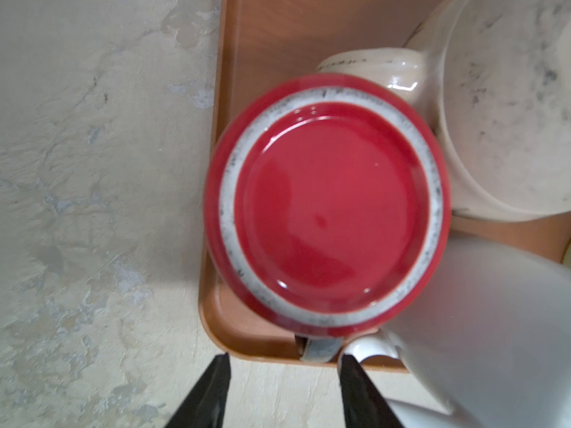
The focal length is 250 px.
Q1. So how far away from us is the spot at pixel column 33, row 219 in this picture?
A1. About 6.2 inches

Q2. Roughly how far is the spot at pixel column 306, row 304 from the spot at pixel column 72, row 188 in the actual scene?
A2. About 6.6 inches

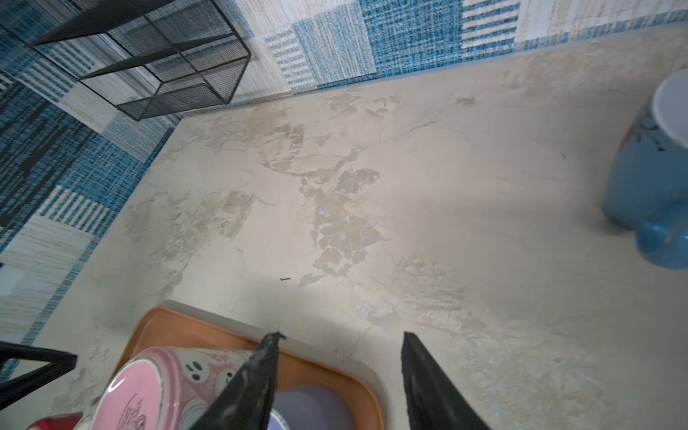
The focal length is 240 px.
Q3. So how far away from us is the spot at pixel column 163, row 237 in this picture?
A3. About 18.1 inches

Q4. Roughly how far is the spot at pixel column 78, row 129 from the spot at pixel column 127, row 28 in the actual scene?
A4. About 9.9 inches

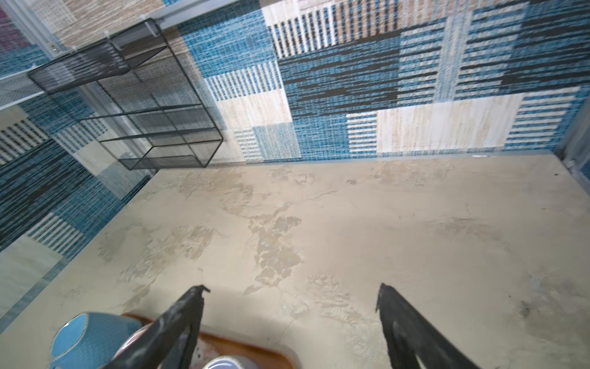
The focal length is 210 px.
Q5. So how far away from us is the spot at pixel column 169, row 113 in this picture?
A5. About 25.6 inches

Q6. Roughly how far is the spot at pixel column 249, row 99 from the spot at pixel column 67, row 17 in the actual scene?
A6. About 19.2 inches

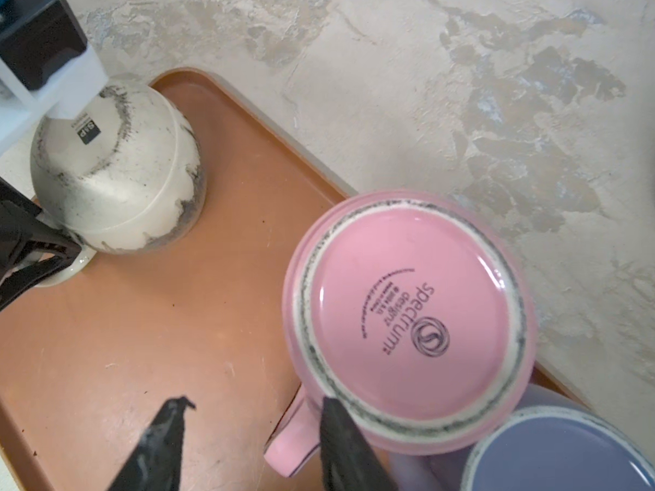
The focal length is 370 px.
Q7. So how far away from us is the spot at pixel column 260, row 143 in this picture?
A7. About 10.7 inches

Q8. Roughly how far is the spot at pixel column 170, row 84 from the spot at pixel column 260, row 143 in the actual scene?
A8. About 3.6 inches

